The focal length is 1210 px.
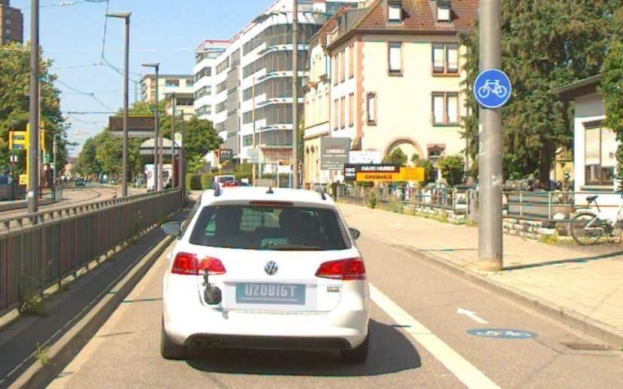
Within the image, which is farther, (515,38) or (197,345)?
(515,38)

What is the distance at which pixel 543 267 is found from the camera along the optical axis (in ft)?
68.2

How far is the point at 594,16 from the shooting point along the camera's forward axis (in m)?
47.0

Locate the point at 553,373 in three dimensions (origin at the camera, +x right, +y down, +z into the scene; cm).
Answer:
(203, 143, 1029)

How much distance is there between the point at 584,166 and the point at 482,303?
15.3 m

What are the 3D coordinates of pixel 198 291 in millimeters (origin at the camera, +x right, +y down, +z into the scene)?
(-853, 700, 9122)

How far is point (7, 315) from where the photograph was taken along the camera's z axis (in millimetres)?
11318

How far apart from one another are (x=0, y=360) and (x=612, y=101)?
63.2 ft

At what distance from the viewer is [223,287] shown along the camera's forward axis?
9.11 m

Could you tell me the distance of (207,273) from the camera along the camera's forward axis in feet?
29.9

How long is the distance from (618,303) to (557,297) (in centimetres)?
117

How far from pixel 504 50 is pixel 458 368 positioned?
3745 centimetres

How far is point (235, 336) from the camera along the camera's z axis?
9.03 metres

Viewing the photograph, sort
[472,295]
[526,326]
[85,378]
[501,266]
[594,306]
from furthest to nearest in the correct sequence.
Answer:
[501,266]
[472,295]
[594,306]
[526,326]
[85,378]

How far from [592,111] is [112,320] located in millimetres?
19153

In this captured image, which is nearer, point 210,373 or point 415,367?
point 210,373

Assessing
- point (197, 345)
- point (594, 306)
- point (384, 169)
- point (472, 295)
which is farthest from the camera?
point (384, 169)

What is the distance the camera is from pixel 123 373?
985 cm

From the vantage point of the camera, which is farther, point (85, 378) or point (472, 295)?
point (472, 295)

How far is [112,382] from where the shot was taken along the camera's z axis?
9.58 meters

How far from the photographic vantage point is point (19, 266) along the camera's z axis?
12.0 m

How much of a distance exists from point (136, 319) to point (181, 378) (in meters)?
3.98

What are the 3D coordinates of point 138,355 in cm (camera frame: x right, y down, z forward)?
(-155, 137, 1084)
